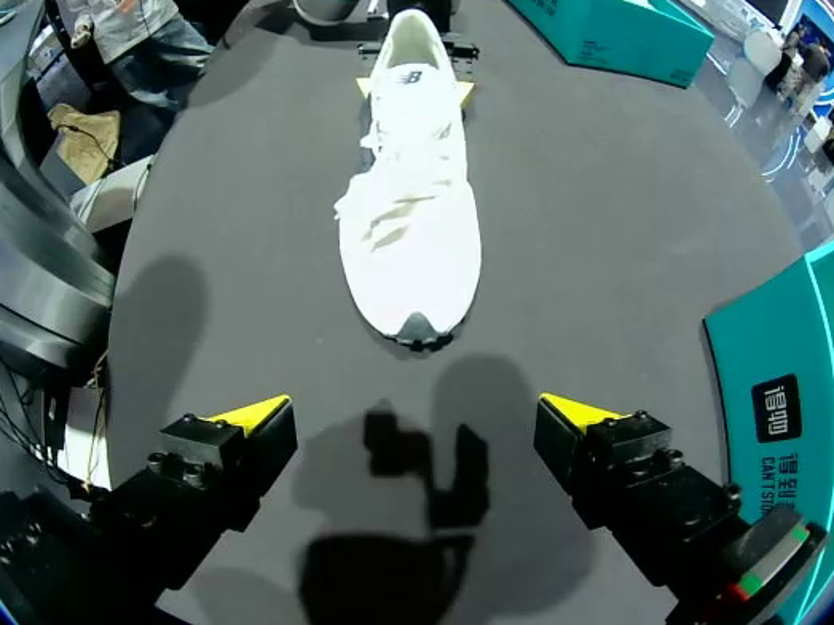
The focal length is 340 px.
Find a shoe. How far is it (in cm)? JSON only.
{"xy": [409, 219], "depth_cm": 20.9}
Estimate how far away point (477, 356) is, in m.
0.243
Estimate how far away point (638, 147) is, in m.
0.333
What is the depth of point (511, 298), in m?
0.260
